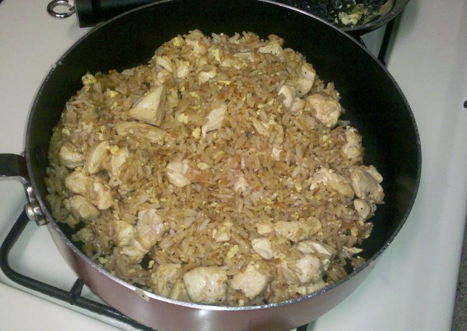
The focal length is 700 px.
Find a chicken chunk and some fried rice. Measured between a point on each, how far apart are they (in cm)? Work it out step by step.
Chicken chunk: pixel (140, 131), depth ≈ 53.3 cm
Fried rice: pixel (215, 172), depth ≈ 52.6 cm
Offset in the image plane ≈ 6.5 cm
Depth offset = 53.3 - 52.6 = 0.7 cm
Total distance = √(offset in the image plane² + depth offset²) = √(6.5² + 0.7²) = 6.5 cm
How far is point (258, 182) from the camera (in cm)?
52.3
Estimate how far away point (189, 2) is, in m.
0.573
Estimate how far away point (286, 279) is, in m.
0.494
